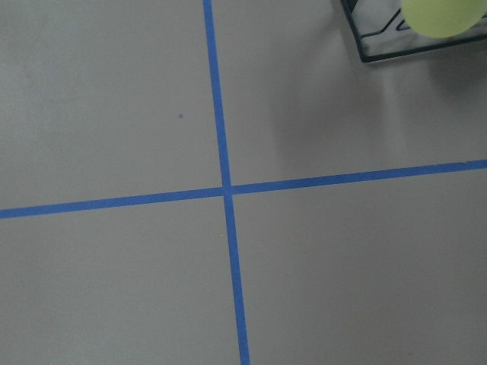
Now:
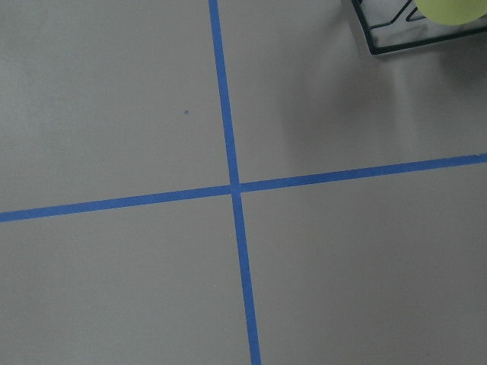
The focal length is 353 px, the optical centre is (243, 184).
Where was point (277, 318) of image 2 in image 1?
[265, 316]
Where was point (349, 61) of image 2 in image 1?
[340, 68]
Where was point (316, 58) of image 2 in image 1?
[308, 64]
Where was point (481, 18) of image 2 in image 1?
[470, 29]
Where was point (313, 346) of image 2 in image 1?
[299, 343]
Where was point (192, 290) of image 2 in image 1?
[183, 288]
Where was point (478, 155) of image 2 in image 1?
[463, 162]
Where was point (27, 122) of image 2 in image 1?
[28, 123]
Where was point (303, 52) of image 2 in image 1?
[295, 59]
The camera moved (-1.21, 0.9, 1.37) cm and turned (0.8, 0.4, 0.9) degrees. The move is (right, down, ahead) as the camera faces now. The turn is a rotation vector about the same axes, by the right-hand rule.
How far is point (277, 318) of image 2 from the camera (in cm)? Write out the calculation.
Same point in image 1: (265, 316)
Lens distortion: small
Corrected for the turn = (265, 316) rotated by (-0.8, -0.4, -0.9) degrees = (265, 321)
Disparity in x = 265 - 277 = -12 px
Pixels from centre = 265 - 243 = 22 px
Depth = (focal length · move right - pixels from centre · move ahead) / disparity = (353 · (-1.21) - 22 · 1.37) / (-12) = (-427.13 - 30.14) / (-12) = -457.27 / (-12) = 38.1 cm
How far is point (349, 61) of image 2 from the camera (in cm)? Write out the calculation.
Same point in image 1: (340, 68)
Lens distortion: small
Corrected for the turn = (340, 68) rotated by (-0.8, -0.4, -0.9) degrees = (335, 72)
Disparity in x = 335 - 349 = -14 px
Pixels from centre = 335 - 243 = 92 px
Depth = (focal length · move right - pixels from centre · move ahead) / disparity = (353 · (-1.21) - 92 · 1.37) / (-14) = (-427.13 - 126.04) / (-14) = -553.17 / (-14) = 39.5 cm
